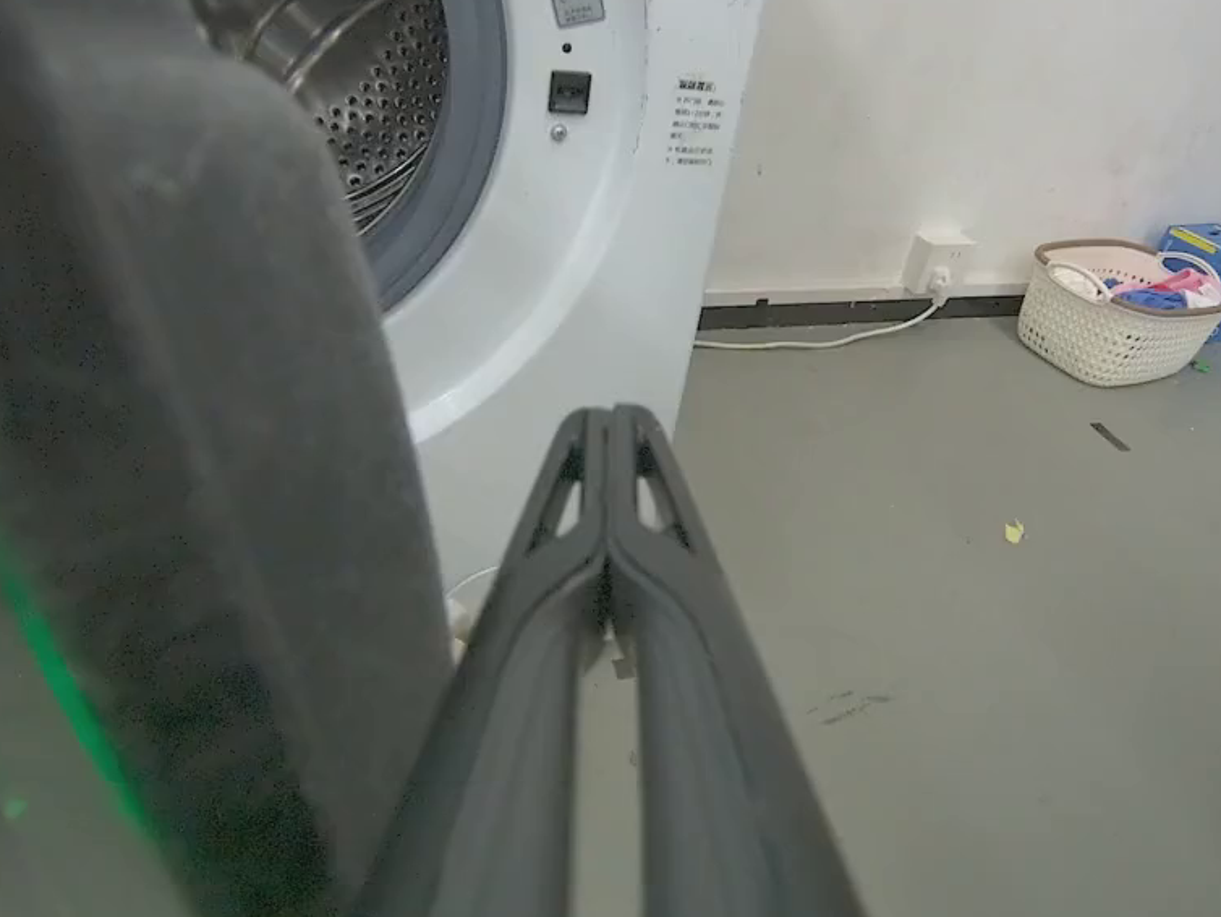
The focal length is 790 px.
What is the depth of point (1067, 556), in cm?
88.1
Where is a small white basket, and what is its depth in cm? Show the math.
Position in the image: (1114, 342)
Edge pixels: (1027, 293), (1209, 335)
Apparent span = √((1209 − 1027)² + (335 − 293)²) = 187 px
Real span ≈ 28.0 cm
Distance = focal length × real span / apparent span = 790 × 28.0 / 187 = 118.3 cm
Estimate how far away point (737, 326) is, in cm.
121.0
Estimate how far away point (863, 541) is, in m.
0.87
